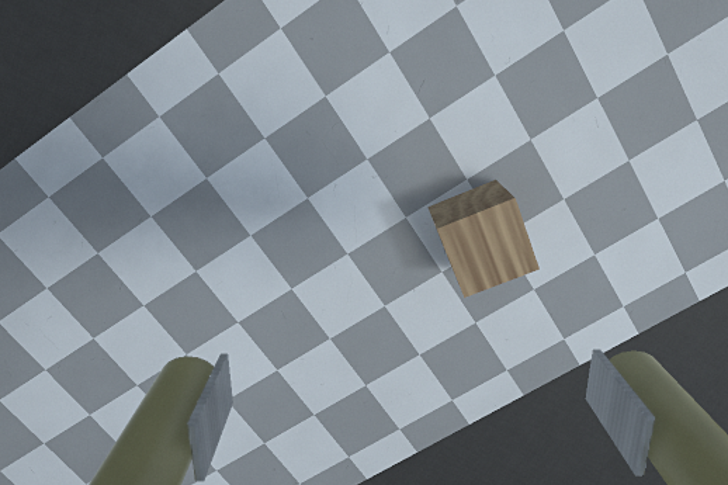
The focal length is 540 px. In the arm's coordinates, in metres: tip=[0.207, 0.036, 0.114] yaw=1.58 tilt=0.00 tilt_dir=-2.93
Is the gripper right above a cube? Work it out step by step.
Cube: at (484, 238)
Spot straight below the gripper: (386, 218)
Offset right in the picture ≈ 0.036 m
Offset up in the picture ≈ 0.002 m
Picture right, in the arm's axes = (cos(yaw), sin(yaw)) = (cos(1.58), sin(1.58)) = (-0.009, 1.000)
Picture up, in the arm's axes = (-sin(yaw), cos(yaw)) = (-1.000, -0.009)
Move = offset right × picture right + offset up × picture up = 0.036 × (-0.009, 1.000) + 0.002 × (-1.000, -0.009) = (-0.002, 0.036) m
Goal = tip + move = (0.207, 0.036) + (-0.002, 0.036) = (0.205, 0.072) m
Length of the move = √((-0.002)² + 0.036²) = 0.036 m
Lined up (within 0.02 m)? 0.036 ≥ 0.02, so no
